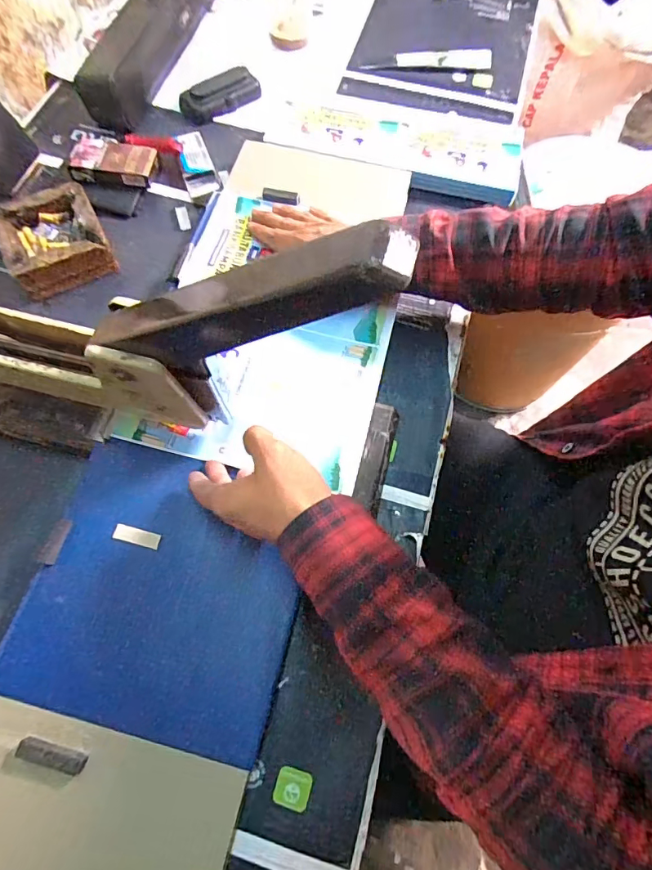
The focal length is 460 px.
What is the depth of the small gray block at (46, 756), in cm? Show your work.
Opposite edges: (17, 745), (85, 766)
True span ~ 4.9 cm
Span in the image = sqrt((85 - 17)**2 + (766 - 745)**2) = 71 px
Distance = focal length * true span / span in the image = 460 * 4.9 / 71 = 31.7 cm
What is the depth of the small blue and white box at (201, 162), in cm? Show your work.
Opposite edges: (179, 135), (204, 201)
True span ~ 8.6 cm
Span in the image = sqrt((204 - 179)**2 + (201 - 135)**2) = 71 px
Distance = focal length * true span / span in the image = 460 * 8.6 / 71 = 55.7 cm
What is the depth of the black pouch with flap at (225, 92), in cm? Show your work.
Opposite edges: (181, 113), (257, 79)
True span ~ 10.7 cm
Span in the image = sqrt((257 - 181)**2 + (113 - 79)**2) = 83 px
Distance = focal length * true span / span in the image = 460 * 10.7 / 83 = 59.3 cm
